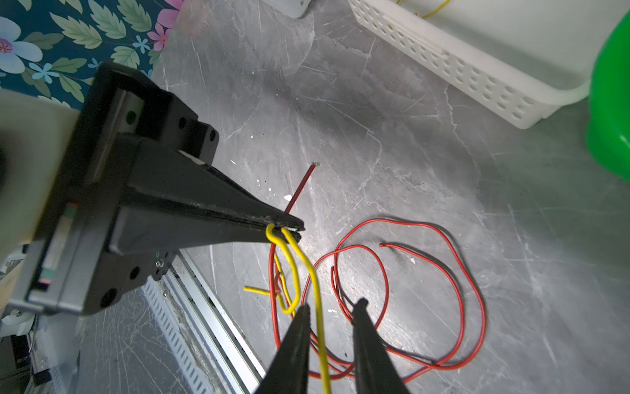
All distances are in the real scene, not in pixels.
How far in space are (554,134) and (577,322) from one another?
15.1 cm

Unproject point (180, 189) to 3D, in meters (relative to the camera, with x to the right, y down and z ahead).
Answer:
(-0.065, -0.001, 0.098)

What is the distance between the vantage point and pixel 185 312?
367 millimetres

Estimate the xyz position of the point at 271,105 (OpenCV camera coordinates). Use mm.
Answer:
(-84, -127, 347)

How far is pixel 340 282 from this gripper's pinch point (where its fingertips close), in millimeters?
181

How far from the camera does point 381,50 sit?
281 millimetres

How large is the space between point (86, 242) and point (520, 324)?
30.4cm

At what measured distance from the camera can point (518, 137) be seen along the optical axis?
0.21m

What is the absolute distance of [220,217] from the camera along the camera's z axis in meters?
0.11

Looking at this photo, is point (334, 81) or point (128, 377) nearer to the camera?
point (334, 81)

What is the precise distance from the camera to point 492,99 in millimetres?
203

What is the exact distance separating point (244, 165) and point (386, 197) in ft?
0.75

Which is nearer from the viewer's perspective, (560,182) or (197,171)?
(197,171)

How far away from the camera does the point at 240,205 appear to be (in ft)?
0.36

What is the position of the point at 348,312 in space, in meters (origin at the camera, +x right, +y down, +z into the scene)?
(0.028, 0.132, 0.258)

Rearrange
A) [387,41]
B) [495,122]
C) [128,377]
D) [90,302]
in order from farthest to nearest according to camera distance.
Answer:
1. [128,377]
2. [387,41]
3. [495,122]
4. [90,302]

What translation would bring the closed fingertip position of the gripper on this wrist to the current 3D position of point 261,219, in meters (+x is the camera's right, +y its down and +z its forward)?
(-0.034, -0.037, 0.019)

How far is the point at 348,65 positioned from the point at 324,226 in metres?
0.20

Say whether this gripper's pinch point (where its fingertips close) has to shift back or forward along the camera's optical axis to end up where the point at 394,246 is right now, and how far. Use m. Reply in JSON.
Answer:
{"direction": "forward", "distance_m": 0.147}

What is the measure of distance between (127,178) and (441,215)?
0.821 ft

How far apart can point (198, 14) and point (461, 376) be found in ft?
2.28

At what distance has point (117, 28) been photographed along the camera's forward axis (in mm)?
491

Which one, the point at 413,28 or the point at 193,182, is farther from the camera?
the point at 413,28

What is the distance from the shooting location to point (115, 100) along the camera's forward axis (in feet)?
0.32

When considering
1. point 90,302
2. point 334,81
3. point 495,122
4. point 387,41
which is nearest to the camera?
point 90,302

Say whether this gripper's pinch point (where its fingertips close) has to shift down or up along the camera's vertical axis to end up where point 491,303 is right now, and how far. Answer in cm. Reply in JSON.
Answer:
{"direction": "down", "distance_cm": 4.7}

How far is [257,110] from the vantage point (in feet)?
1.18
